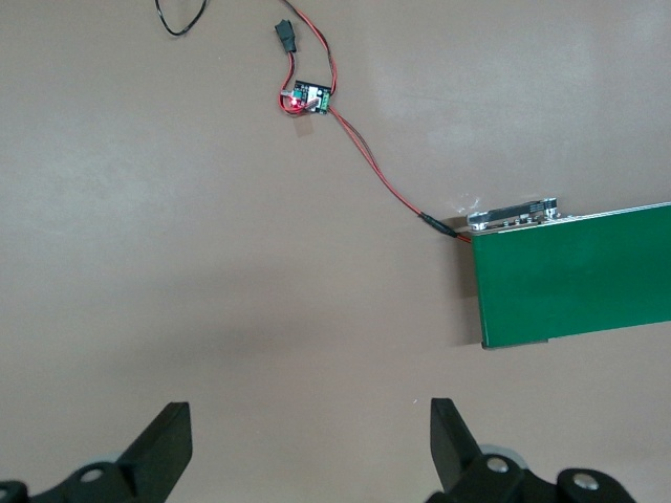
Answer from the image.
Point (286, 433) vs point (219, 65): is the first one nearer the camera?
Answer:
No
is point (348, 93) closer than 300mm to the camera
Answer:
No
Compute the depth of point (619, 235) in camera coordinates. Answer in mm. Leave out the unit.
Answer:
492
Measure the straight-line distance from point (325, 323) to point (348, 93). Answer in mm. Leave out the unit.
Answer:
322
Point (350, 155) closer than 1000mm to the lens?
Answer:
Yes
